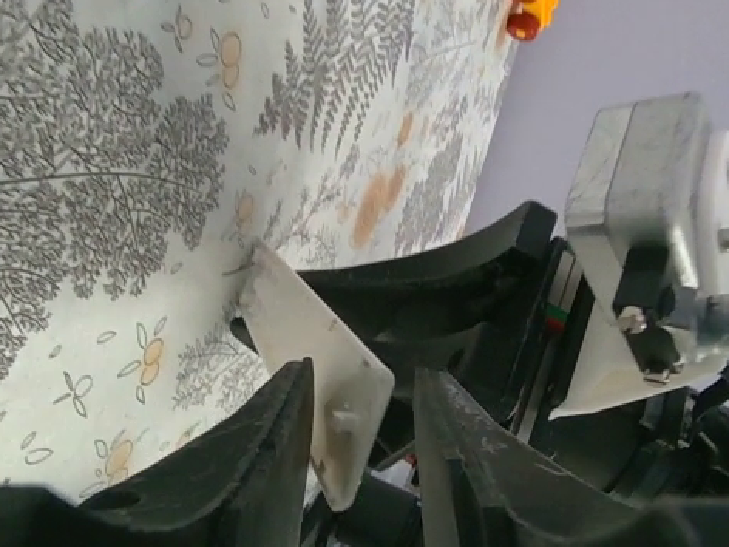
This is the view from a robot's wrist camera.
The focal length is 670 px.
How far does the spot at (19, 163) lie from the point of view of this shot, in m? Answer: 0.139 meters.
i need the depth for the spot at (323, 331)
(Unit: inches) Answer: 7.4 inches.
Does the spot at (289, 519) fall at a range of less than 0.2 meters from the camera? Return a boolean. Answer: True
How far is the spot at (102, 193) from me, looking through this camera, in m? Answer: 0.166 meters.
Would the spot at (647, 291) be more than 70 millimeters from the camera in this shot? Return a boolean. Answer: True
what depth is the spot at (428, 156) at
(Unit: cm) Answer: 48.1 centimeters.
